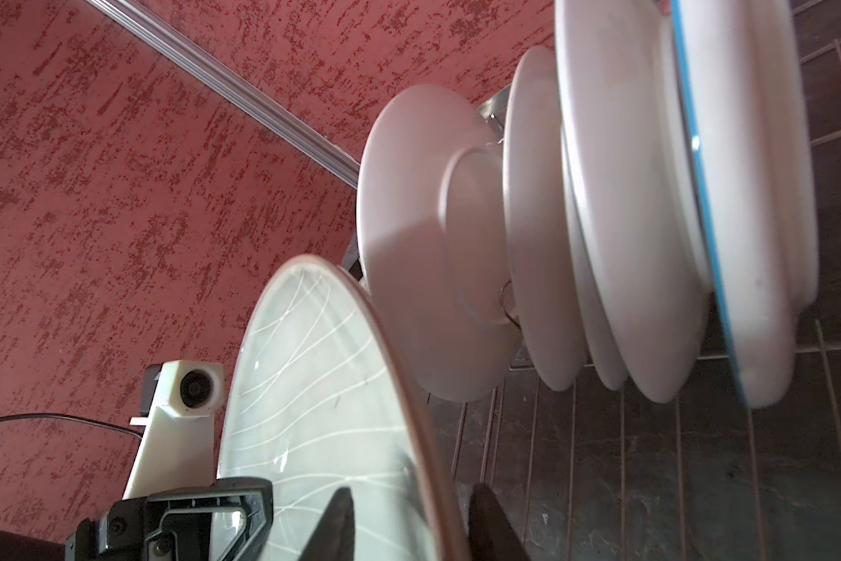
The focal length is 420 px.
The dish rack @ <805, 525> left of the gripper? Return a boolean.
false

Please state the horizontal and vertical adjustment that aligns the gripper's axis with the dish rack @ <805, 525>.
7.0 inches to the right and 3.5 inches down

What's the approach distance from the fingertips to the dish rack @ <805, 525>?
around 2.2 inches

